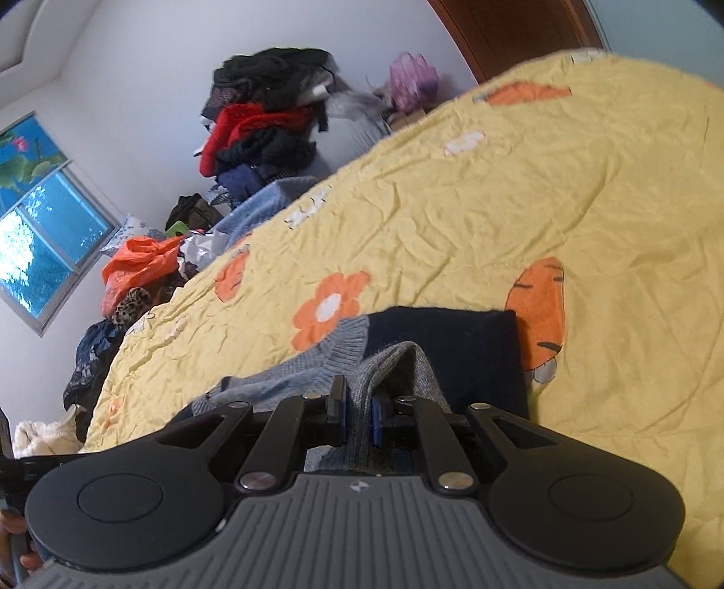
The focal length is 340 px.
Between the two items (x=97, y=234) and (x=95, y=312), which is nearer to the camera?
(x=95, y=312)

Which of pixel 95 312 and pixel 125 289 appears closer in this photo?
pixel 125 289

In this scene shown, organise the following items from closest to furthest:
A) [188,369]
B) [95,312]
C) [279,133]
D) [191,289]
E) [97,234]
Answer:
[188,369], [191,289], [279,133], [95,312], [97,234]

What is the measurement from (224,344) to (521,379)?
387mm

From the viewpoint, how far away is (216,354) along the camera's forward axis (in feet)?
1.416

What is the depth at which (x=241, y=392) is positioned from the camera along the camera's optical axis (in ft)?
0.981

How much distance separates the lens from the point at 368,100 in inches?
64.98

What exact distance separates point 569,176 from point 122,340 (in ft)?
3.532

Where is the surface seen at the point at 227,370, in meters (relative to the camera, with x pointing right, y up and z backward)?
(-0.157, -0.081, -0.379)

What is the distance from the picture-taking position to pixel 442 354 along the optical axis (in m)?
0.200

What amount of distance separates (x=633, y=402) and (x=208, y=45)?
104.67 inches

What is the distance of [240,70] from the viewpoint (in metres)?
1.484

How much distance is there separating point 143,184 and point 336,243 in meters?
2.912

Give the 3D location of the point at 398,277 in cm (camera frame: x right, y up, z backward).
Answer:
(3.7, 2.3, -29.8)

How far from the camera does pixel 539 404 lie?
153 mm

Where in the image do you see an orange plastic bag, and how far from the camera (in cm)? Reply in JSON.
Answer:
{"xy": [135, 263], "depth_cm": 96.0}

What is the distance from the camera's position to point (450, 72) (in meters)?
1.755

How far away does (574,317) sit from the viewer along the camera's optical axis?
167 millimetres
